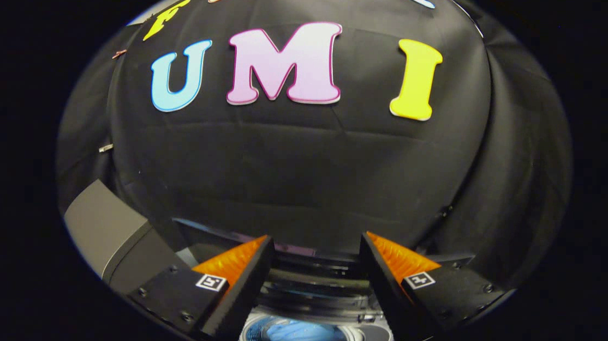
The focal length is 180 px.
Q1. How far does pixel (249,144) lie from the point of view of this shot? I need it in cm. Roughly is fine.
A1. Looks like 57 centimetres.

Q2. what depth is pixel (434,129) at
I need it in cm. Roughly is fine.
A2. 47 centimetres or so.

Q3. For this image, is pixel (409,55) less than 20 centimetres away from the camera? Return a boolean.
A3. false

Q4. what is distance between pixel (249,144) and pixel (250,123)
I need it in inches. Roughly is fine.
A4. The distance is about 3 inches.

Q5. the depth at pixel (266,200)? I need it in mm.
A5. Somewhere near 663 millimetres.

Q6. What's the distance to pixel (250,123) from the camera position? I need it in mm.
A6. Its depth is about 541 millimetres.

